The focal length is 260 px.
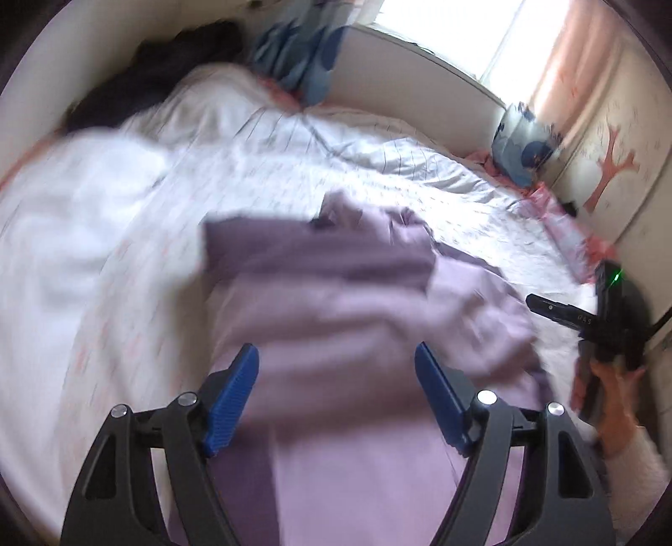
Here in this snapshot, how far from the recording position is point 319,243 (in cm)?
28.2

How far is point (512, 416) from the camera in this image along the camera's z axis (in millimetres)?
62

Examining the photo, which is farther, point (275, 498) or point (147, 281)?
point (147, 281)

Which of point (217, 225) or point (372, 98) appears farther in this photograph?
point (372, 98)

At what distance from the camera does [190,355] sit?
0.764ft

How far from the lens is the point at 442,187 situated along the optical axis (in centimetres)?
77.8

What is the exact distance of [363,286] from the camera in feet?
0.864

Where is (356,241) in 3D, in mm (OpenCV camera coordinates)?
(23, -47, 304)

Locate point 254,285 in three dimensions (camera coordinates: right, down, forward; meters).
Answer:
(-0.077, 0.005, 0.231)

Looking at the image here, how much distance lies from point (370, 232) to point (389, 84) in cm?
89.3

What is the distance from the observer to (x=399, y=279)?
289 millimetres

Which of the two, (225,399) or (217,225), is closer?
(225,399)

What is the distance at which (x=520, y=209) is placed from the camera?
0.857 m

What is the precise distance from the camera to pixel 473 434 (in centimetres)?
6.3

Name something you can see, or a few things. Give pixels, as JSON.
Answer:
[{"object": "plain white duvet", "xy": [63, 201]}]

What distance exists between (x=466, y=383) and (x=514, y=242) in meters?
0.879

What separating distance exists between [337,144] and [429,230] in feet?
1.393

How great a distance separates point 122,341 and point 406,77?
47.74 inches
